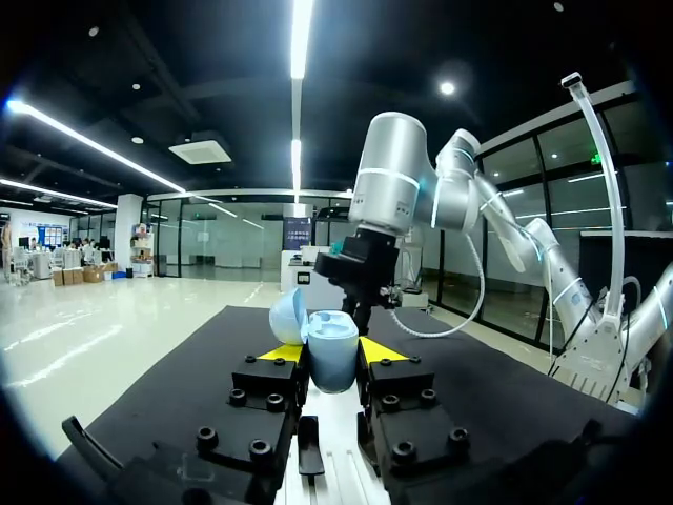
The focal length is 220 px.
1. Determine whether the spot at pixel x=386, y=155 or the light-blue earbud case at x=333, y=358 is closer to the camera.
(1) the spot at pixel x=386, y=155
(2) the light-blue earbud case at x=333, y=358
2
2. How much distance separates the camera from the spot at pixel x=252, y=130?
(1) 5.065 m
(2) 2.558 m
2
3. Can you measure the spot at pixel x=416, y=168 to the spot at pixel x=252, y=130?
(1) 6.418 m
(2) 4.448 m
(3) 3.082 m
3
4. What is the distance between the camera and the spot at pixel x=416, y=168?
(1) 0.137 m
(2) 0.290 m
2
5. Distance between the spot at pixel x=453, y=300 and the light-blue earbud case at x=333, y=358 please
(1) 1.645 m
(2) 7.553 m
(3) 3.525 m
3
